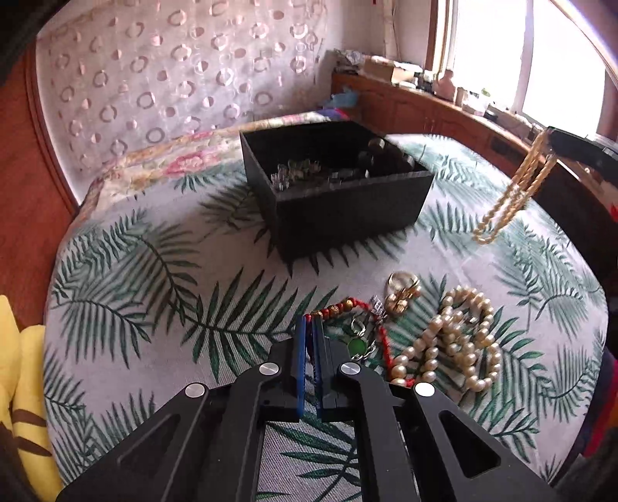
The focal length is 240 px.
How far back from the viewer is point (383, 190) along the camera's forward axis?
0.151 meters

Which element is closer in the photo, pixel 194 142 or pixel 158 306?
pixel 158 306

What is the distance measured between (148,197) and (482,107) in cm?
173.3

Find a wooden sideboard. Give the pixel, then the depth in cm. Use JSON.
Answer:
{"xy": [425, 108], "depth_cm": 113.0}

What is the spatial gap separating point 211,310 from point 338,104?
186.7 cm

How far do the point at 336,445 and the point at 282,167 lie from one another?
0.240 m

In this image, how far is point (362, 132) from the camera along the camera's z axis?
221 millimetres

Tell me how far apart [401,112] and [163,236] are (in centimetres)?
169.5

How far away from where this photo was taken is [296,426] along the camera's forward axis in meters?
0.104

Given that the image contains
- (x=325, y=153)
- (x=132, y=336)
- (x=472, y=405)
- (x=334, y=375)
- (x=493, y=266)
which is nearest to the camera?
(x=334, y=375)

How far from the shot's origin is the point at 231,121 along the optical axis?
1665 millimetres

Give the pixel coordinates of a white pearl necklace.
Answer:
[452,340]

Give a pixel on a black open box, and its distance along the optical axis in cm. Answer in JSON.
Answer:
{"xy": [340, 193], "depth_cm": 13.8}

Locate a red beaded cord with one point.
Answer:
(347,305)

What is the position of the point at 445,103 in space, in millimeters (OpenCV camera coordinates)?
(850, -987, 1035)

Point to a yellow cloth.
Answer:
[23, 370]

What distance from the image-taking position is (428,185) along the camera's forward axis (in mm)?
166

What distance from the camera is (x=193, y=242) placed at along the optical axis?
184 mm

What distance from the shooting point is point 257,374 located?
0.073m

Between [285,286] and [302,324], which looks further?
[285,286]

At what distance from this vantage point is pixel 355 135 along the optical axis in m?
0.232

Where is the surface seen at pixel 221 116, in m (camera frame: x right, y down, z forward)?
(-0.715, -1.209, 1.589)
